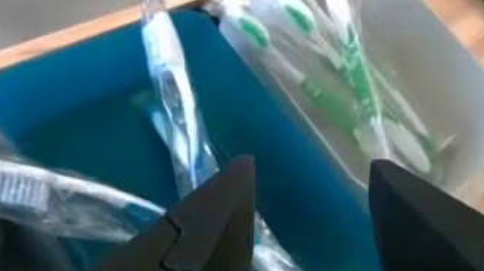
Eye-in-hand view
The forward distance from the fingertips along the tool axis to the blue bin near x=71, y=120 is 16.1 centimeters.
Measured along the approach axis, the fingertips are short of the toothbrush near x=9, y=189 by 5.8 centimeters.
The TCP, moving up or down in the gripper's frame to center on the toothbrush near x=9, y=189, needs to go 3.5 centimeters down.
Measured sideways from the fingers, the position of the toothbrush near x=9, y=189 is 10.7 centimeters left.
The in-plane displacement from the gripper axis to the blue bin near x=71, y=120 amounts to 12.7 centimeters left and 4.8 centimeters down.
